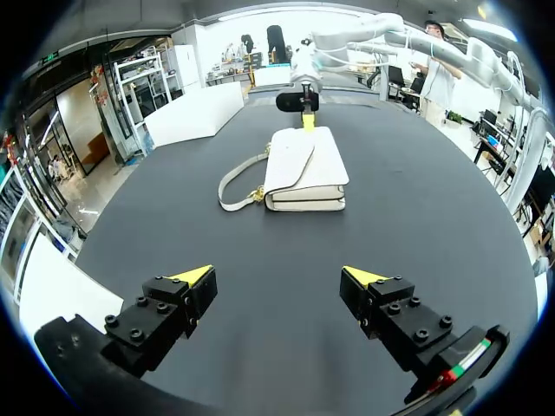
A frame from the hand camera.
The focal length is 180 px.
Is the bag at x=305, y=165 at less than 40 cm from the camera?
Answer: yes
Of the point at x=342, y=141 and the point at x=375, y=201, which has the smaller depth? Answer in a sentence.
Answer: The point at x=375, y=201 sits closer.
Out of the point at x=234, y=60 and the point at x=267, y=291, which one is the farther away? Tell me briefly.
Answer: the point at x=234, y=60
Is the point at x=316, y=303 nearer to the point the photo was taken from than the point at x=375, y=282?
Answer: no
What's the depth of the point at x=295, y=155 in this frame in centimetres? Tell me briefly.
Answer: About 33.9 cm from the camera.
